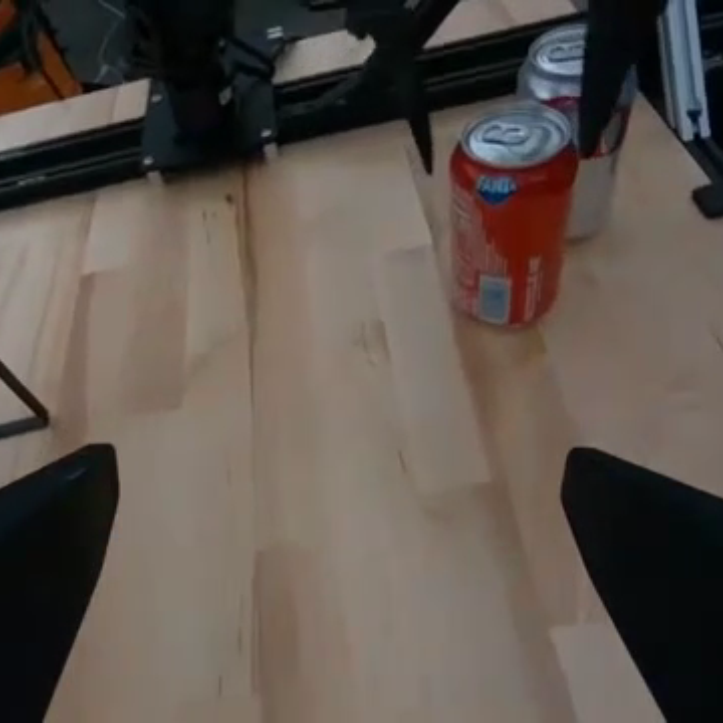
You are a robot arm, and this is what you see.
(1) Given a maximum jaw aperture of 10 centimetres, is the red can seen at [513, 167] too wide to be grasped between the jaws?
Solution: No.
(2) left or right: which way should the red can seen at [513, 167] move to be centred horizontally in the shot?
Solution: Left.
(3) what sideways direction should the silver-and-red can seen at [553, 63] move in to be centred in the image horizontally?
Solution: Left.
